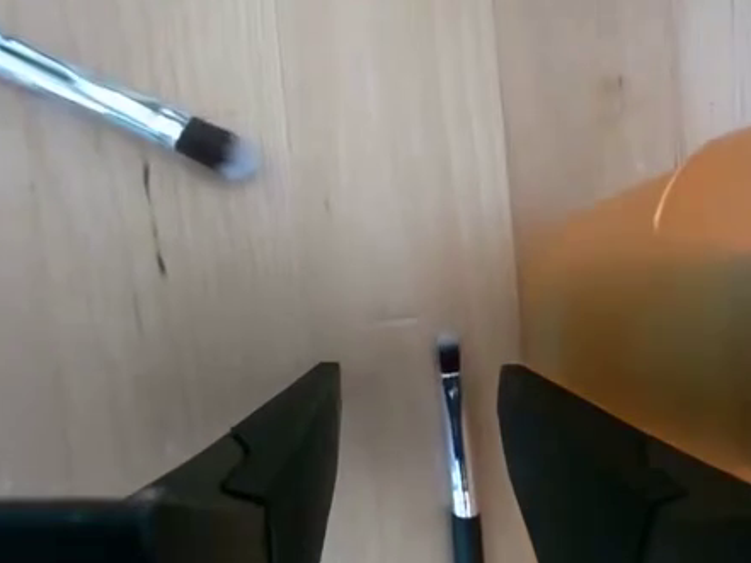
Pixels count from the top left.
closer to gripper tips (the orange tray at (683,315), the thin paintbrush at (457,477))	the thin paintbrush
